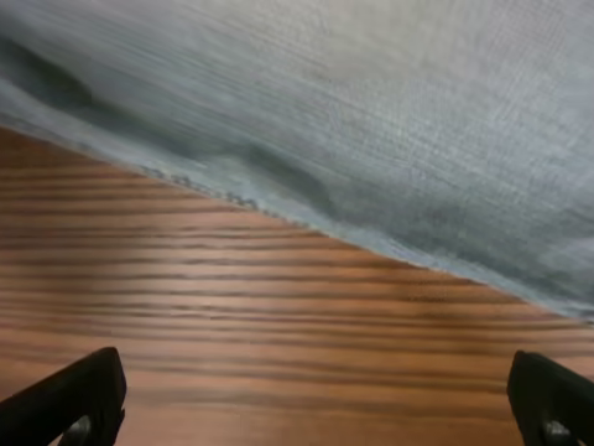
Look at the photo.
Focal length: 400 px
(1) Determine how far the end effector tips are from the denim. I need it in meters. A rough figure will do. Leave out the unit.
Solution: 0.10
